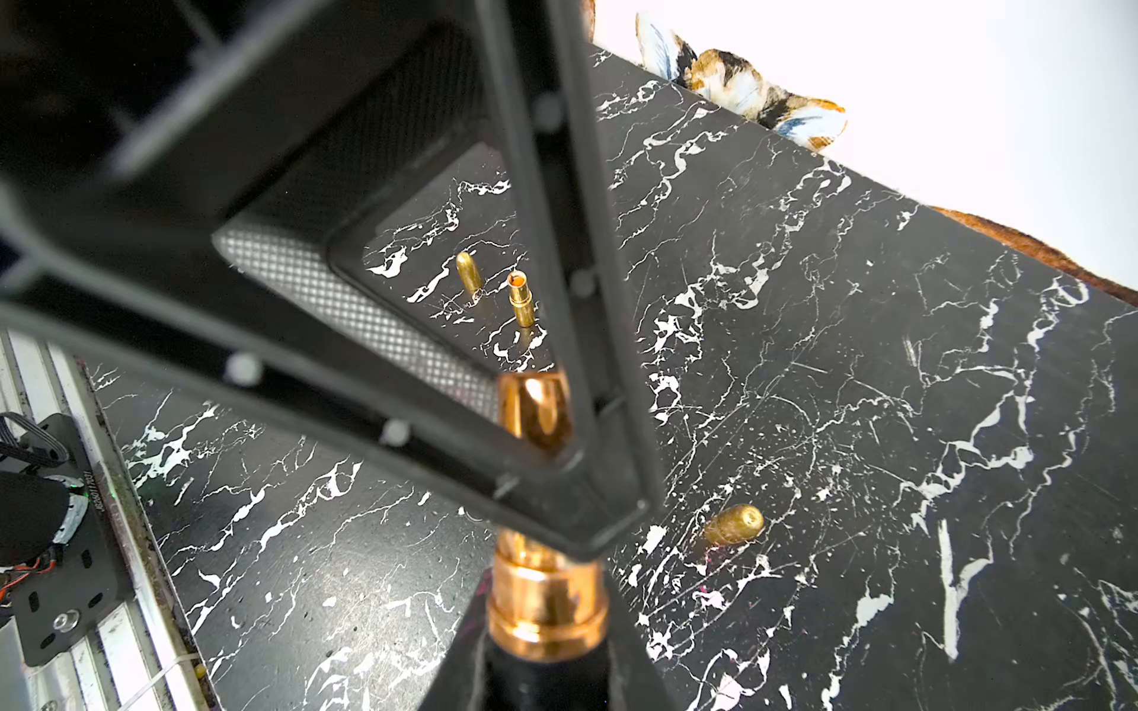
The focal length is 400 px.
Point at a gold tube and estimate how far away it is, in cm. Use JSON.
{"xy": [519, 285], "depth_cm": 33.3}
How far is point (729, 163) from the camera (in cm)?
44.5
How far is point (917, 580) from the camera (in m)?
0.268
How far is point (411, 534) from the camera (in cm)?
30.9
